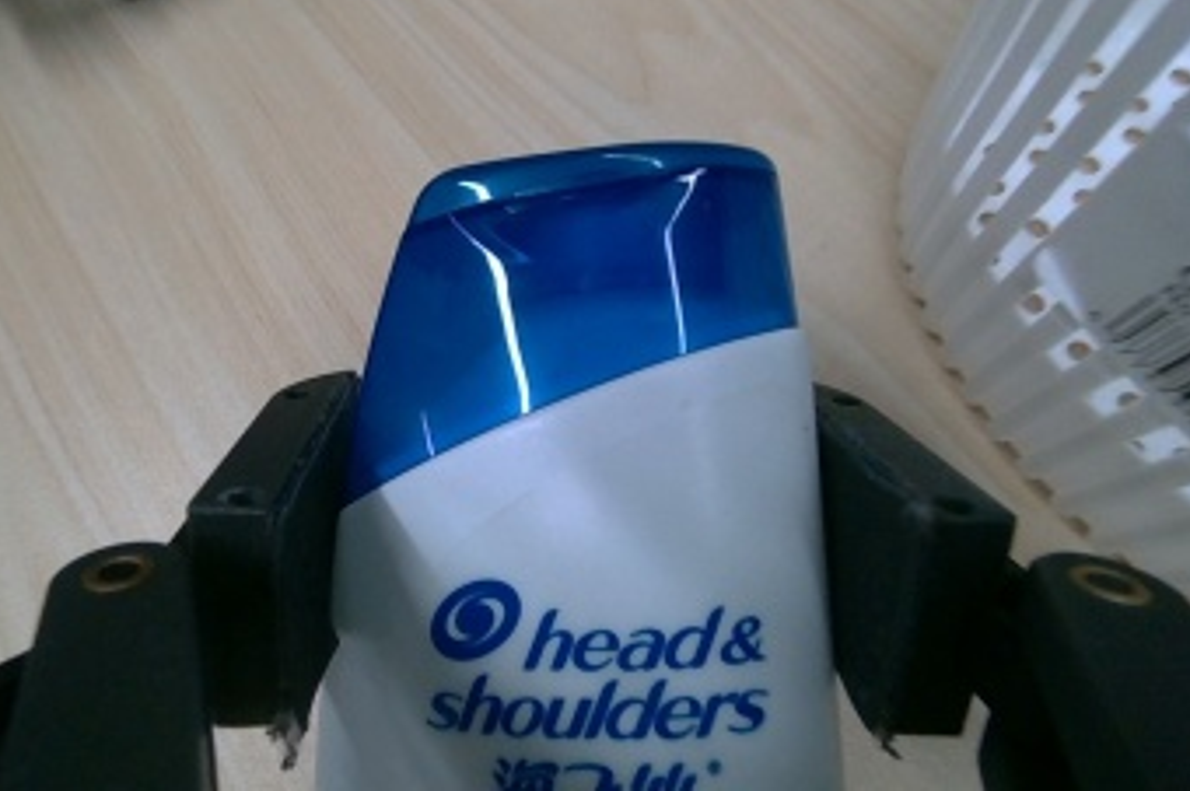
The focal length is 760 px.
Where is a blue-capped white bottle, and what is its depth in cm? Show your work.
Location: (582, 593)
Endpoints: (355, 467), (813, 467)
Size in the image = 813 − 355 = 458 px
Physical size ≈ 4.9 cm
Depth = focal length × physical size ÷ size in the image = 760 × 4.9 ÷ 458 = 8.1 cm
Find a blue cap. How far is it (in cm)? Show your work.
Location: (593, 264)
Endpoints: (372, 346), (776, 187)
Size in the image = √((776 − 372)² + (346 − 187)²) = 434 px
Physical size ≈ 4.7 cm
Depth = focal length × physical size ÷ size in the image = 760 × 4.7 ÷ 434 = 8.2 cm
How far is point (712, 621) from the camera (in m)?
0.074
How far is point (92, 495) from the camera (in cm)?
15.9
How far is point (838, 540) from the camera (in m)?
0.082
